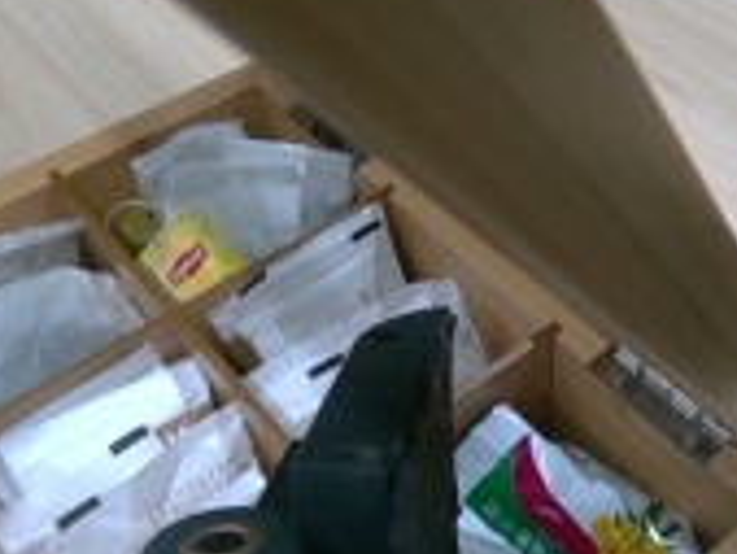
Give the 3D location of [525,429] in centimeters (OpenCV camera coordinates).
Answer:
(3.9, 3.8, 23.1)

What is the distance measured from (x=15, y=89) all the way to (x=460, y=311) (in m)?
0.278

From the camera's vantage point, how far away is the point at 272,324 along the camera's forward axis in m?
0.267

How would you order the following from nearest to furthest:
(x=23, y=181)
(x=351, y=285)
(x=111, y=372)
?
1. (x=111, y=372)
2. (x=351, y=285)
3. (x=23, y=181)

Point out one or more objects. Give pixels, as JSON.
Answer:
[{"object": "metal hinge", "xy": [660, 394]}]

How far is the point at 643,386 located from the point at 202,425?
109 millimetres

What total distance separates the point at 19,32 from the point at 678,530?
0.401 m

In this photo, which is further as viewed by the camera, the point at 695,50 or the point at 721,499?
the point at 695,50

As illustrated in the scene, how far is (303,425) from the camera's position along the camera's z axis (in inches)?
9.55

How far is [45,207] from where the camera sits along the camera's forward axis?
296mm

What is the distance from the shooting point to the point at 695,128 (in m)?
0.396

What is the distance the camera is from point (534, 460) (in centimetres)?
22.6

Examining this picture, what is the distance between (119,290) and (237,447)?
7.2 cm

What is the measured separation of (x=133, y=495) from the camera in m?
0.232

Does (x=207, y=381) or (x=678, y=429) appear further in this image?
(x=207, y=381)

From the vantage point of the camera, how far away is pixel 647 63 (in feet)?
1.408

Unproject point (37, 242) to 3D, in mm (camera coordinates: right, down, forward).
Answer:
(-90, -9, 287)

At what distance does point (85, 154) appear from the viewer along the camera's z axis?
0.301 metres
